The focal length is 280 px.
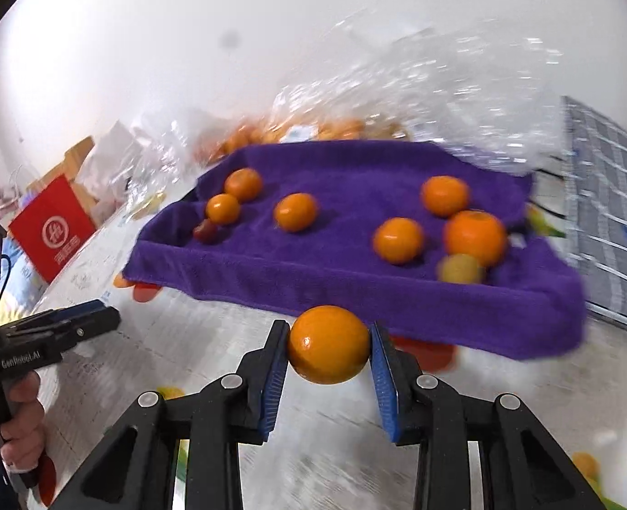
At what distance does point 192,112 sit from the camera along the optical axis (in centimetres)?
39.6

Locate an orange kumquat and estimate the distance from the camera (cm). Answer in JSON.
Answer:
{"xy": [329, 344], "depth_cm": 10.3}

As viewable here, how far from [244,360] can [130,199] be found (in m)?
0.400

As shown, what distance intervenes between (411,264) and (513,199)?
0.346 ft

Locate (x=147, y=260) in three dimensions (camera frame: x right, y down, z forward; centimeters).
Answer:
(-15.4, 0.5, 22.7)

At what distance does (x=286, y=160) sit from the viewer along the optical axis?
341mm

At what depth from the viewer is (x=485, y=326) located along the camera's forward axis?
0.129 metres

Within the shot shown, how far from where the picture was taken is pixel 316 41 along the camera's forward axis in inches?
14.92

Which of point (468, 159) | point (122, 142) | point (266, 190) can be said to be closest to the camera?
point (468, 159)

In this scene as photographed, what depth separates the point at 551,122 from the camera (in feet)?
0.633

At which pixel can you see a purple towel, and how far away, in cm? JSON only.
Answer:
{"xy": [347, 239], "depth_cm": 22.7}

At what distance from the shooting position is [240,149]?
1.174ft

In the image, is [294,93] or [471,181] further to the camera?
[294,93]

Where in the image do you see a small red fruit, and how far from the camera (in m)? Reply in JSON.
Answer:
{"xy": [205, 232], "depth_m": 0.251}

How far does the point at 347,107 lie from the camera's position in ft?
1.237

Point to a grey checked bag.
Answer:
(620, 229)

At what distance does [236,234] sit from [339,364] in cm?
19.0

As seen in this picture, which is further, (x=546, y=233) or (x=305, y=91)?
(x=305, y=91)

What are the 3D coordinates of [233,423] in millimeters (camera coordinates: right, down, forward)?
(-23, 46, 65)

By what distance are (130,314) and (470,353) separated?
0.269 meters

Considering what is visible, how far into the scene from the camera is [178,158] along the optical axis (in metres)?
0.389
